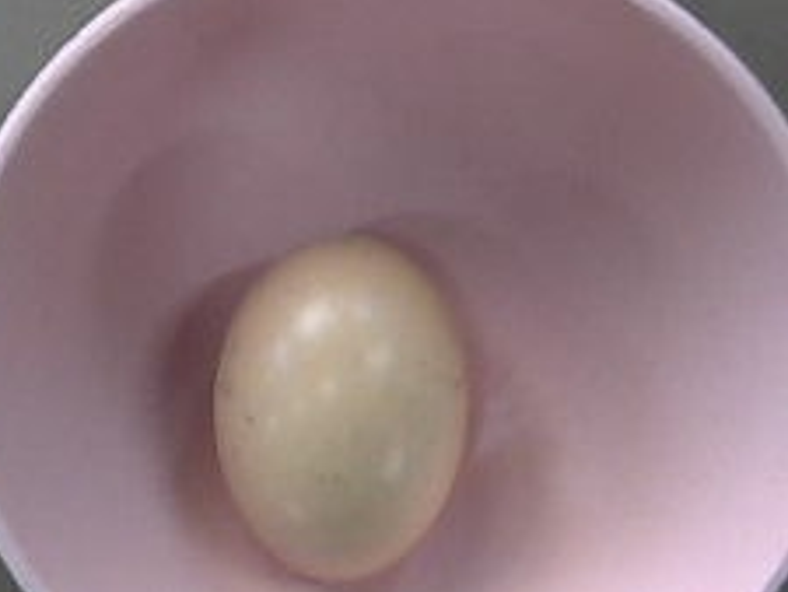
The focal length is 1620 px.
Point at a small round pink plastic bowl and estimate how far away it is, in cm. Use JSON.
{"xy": [464, 89], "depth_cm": 27.4}
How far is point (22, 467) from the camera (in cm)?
25.8
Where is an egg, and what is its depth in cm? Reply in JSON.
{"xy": [344, 408], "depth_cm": 26.2}
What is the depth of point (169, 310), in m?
0.289
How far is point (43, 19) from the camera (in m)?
0.288
